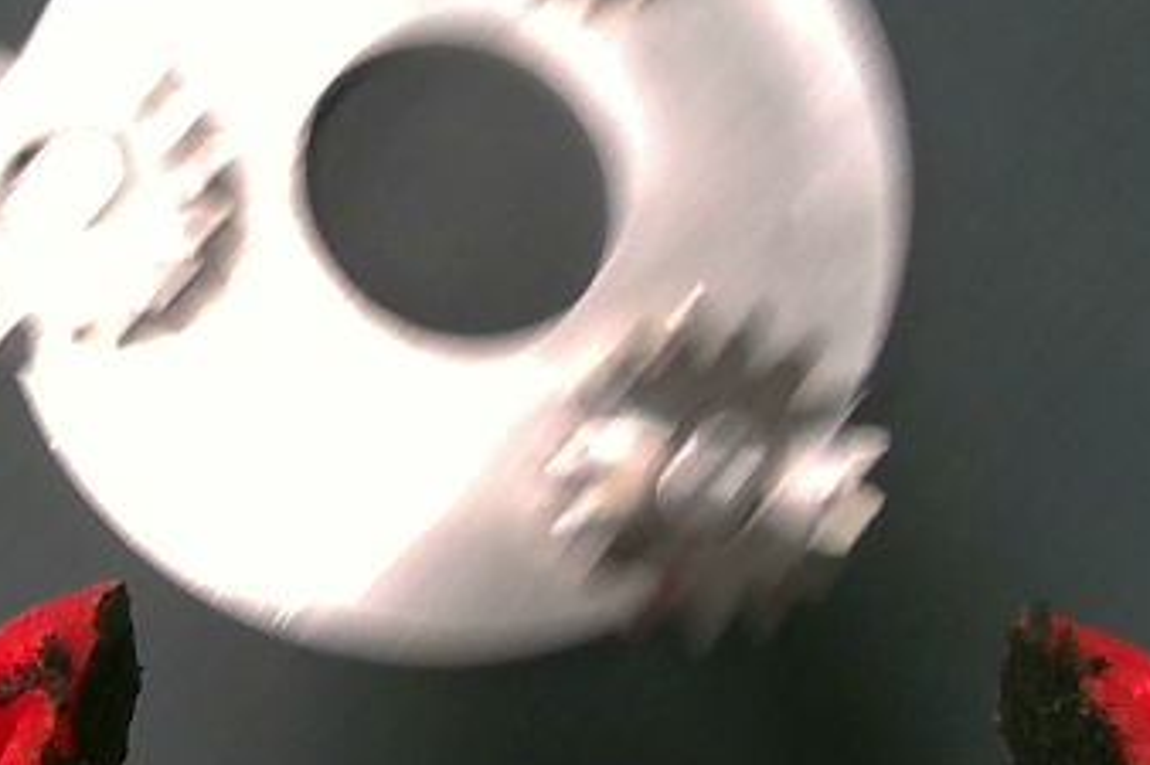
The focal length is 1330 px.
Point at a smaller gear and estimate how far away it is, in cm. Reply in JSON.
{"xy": [702, 481], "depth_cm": 18.2}
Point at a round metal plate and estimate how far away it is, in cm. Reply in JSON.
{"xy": [324, 464], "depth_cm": 19.9}
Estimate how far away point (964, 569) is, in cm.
21.0
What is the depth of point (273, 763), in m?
0.20
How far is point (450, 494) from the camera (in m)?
0.20
